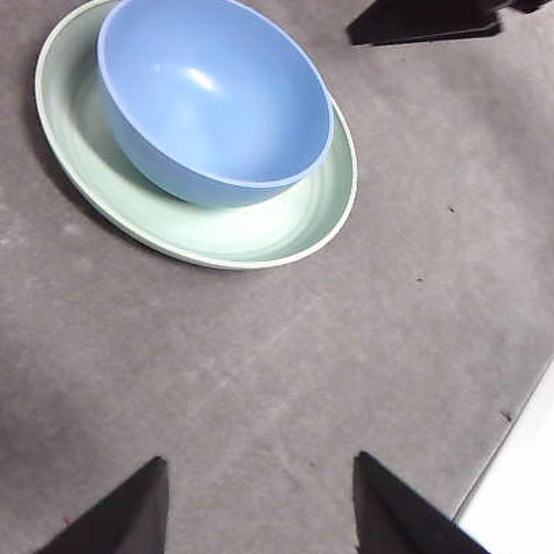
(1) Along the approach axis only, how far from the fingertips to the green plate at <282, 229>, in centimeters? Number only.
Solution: 28.0
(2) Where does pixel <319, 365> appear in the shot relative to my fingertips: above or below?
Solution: above
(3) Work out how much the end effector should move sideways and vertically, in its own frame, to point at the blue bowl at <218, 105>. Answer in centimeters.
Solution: left 3.1 / up 6.4
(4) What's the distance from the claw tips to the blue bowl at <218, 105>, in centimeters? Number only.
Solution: 33.5
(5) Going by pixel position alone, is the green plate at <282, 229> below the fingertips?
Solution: no
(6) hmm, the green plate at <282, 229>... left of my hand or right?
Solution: right
